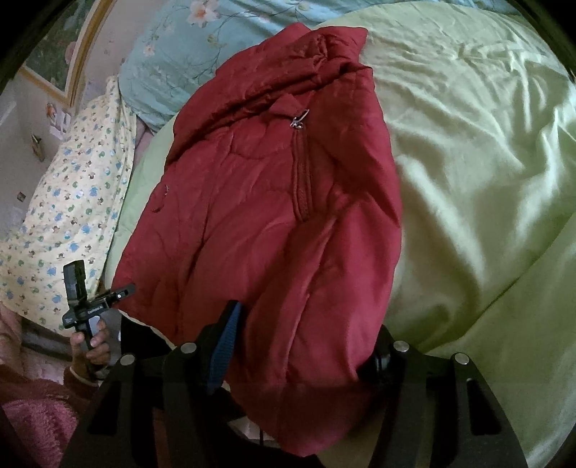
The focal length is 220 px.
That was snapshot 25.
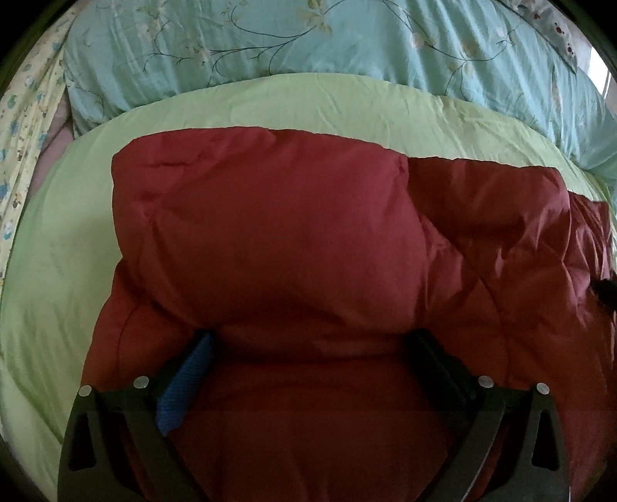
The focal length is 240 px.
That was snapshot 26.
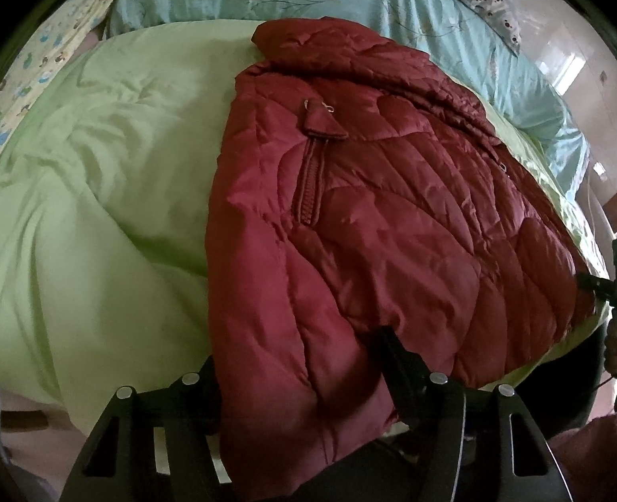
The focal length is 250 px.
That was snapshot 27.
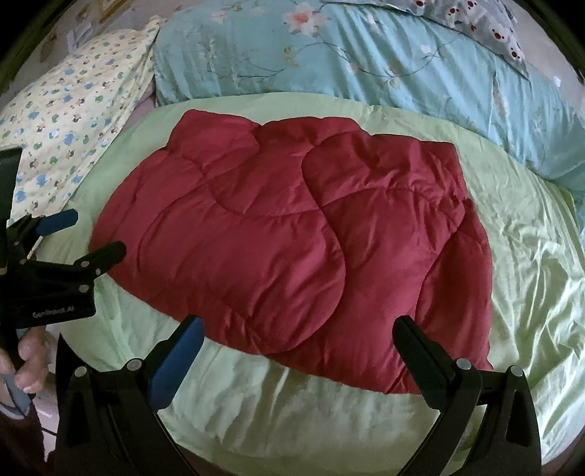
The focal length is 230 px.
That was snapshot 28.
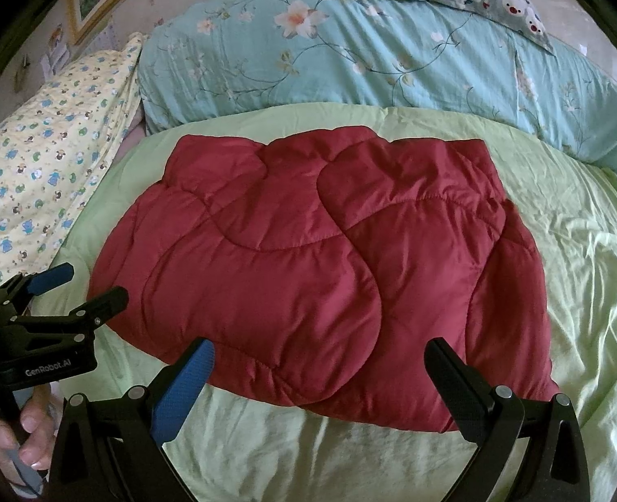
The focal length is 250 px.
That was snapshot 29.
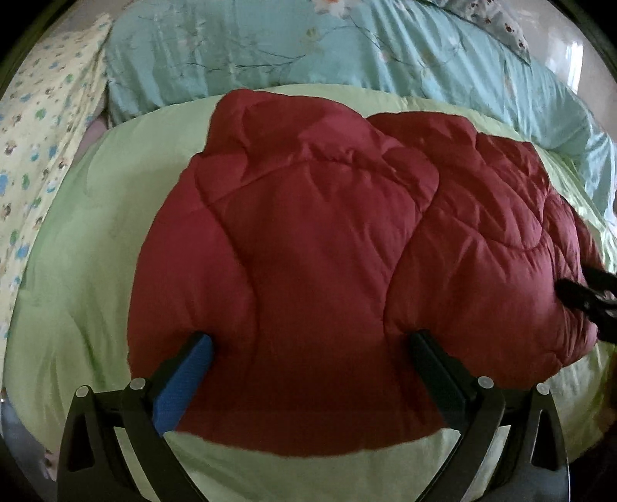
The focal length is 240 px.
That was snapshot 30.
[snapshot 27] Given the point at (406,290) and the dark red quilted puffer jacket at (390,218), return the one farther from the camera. the dark red quilted puffer jacket at (390,218)
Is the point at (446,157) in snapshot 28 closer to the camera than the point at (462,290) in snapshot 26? no
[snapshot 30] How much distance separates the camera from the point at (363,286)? 5.2 in
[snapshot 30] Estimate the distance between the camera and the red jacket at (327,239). 5.6 in
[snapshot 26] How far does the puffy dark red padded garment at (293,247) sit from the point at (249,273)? 0.8 in
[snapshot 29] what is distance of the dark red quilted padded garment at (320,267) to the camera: 6.7 in
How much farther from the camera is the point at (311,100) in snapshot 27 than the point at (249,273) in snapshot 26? 3.9 in
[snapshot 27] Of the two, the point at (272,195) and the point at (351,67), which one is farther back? the point at (351,67)
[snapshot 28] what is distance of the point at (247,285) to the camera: 6.3 in
